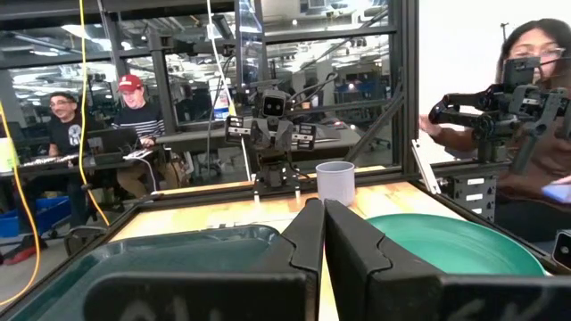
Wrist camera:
What's the distance from my viewpoint to the surface at (351, 45), in feet? A rough figure will do. Tell me briefly.
Somewhere near 13 ft.
Depth check: which is nearer the camera, the surface at (379, 259) or the surface at (173, 152)? Tell me briefly.
The surface at (379, 259) is in front.
Check if the surface at (28, 168) is closer to camera than the surface at (419, 204).
No.
Along the viewing direction, how far away is the surface at (352, 56), in feet? A rough figure will do. Tell me briefly.
Somewhere near 13 ft.
Estimate the distance from the camera to the surface at (360, 56). (in feet) A rough figure will do. Tell me briefly.
I'd estimate 13 ft.
